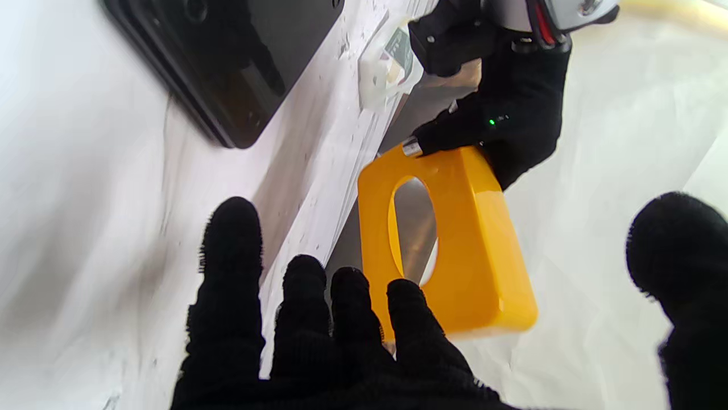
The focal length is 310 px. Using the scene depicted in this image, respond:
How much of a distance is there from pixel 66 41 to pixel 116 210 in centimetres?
7.5

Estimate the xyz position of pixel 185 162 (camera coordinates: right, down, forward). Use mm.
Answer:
(-103, -26, 181)

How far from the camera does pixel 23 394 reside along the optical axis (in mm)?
137

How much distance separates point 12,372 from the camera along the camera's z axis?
0.129 m

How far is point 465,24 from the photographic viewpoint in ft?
0.594

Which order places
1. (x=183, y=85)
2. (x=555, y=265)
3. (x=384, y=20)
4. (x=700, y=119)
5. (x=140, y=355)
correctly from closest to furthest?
(x=183, y=85) → (x=140, y=355) → (x=384, y=20) → (x=555, y=265) → (x=700, y=119)

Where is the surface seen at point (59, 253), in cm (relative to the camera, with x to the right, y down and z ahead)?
(-13.1, 2.0, 13.2)

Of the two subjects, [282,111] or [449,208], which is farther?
[282,111]

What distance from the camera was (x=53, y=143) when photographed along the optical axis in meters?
0.116

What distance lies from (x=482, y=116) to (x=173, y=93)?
182mm

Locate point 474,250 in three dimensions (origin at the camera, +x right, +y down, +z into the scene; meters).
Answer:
(0.074, 0.030, 0.206)

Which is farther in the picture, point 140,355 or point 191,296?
point 191,296

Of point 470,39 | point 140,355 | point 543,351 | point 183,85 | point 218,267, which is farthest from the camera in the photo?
point 543,351

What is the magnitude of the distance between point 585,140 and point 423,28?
66.6cm

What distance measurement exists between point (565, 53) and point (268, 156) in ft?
0.744

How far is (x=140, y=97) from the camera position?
0.142 metres

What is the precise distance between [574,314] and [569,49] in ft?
1.692

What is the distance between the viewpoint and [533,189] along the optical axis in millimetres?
643

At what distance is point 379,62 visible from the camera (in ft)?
1.261

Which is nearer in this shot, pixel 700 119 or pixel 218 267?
pixel 218 267

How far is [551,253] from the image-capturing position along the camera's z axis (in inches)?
23.24

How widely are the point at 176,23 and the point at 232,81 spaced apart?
0.131ft

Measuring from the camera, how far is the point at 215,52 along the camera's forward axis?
14.8 centimetres
